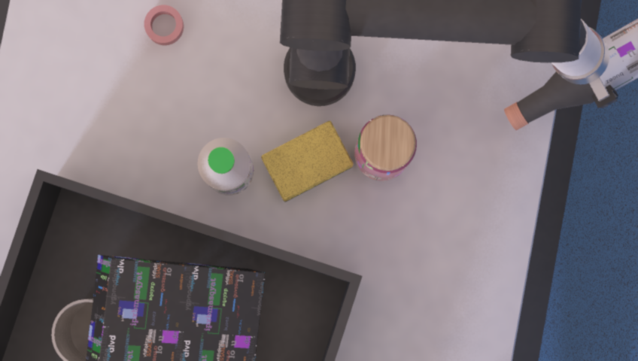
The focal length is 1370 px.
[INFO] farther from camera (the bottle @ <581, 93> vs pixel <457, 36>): The bottle @ <581, 93>
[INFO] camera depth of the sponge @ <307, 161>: 170 cm
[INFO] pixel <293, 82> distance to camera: 158 cm
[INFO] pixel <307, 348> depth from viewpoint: 171 cm
